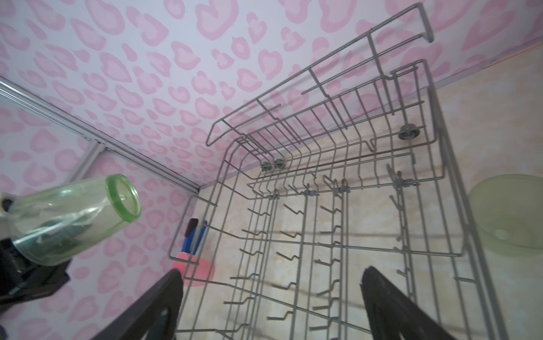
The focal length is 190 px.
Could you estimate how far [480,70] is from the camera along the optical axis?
0.376m

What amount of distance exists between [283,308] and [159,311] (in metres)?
0.397

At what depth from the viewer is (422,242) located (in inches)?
12.19

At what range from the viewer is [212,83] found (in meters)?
0.494

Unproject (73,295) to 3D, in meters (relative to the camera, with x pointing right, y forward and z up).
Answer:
(-0.566, 0.544, -0.334)

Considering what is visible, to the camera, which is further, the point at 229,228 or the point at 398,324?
the point at 229,228

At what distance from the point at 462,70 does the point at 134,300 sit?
1.100m

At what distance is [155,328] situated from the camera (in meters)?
0.080

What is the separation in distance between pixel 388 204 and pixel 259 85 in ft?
1.273

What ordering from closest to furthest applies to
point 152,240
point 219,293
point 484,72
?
1. point 484,72
2. point 219,293
3. point 152,240

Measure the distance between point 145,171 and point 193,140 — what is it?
280 millimetres

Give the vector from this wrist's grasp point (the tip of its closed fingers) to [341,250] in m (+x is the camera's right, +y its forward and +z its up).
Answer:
(0.137, 0.267, -0.091)

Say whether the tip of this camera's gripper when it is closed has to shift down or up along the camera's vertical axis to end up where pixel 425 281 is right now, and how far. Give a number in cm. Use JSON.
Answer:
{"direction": "down", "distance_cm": 10.6}

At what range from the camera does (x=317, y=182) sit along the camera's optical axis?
18.93 inches

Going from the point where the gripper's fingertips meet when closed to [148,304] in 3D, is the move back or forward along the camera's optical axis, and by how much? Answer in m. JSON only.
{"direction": "back", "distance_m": 0.024}

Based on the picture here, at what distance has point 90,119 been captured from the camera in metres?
0.626

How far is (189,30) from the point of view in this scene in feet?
1.323

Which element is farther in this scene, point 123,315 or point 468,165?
point 468,165

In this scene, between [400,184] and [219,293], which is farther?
[219,293]

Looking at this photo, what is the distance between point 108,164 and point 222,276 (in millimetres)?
557

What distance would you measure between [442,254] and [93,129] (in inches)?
38.29

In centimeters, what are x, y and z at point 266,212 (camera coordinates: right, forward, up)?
(-1.0, 55.1, -11.1)

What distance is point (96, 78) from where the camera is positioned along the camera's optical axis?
506 millimetres

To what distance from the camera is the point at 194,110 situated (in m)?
0.566

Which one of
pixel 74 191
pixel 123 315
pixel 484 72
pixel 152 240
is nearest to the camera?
pixel 123 315

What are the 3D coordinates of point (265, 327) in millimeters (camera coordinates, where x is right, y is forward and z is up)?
(-9, 405, -312)

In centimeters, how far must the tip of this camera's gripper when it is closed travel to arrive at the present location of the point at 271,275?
40.2
